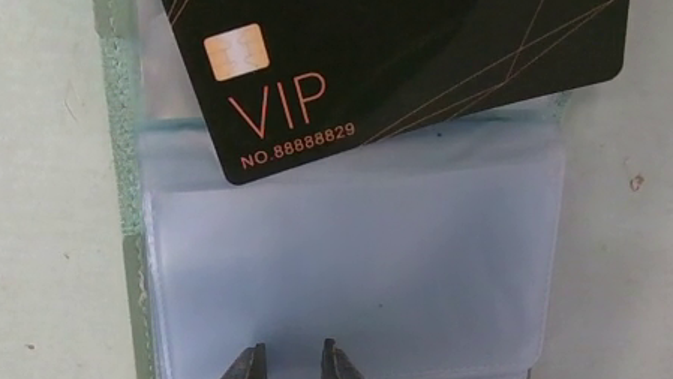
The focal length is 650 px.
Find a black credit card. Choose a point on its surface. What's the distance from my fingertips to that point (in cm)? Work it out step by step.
Where the fingertips would meet: pixel (290, 358), depth ≈ 14.9 cm
Black credit card: pixel (364, 30), depth ≈ 12.3 cm
Forward = object depth - fingertip depth = 12.3 - 14.9 = -2.6 cm
Right of the fingertips ≈ 1.4 cm
Down from the fingertips ≈ -6.5 cm
Straight-line distance = sqrt(forward^2 + right^2 + down^2) = sqrt((-2.6)^2 + 1.4^2 + (-6.5)^2) = 7.1 cm
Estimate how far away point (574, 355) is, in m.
0.183
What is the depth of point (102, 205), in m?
0.142
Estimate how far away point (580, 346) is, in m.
0.183
